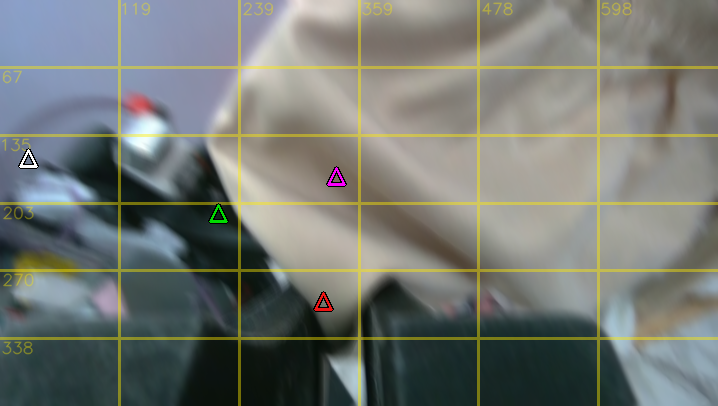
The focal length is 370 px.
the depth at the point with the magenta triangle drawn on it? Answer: 13.6 centimeters
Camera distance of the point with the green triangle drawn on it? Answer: 37.7 centimeters
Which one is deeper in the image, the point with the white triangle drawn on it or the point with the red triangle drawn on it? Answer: the point with the white triangle drawn on it
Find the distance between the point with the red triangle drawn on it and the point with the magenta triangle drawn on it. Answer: 5.6 centimeters
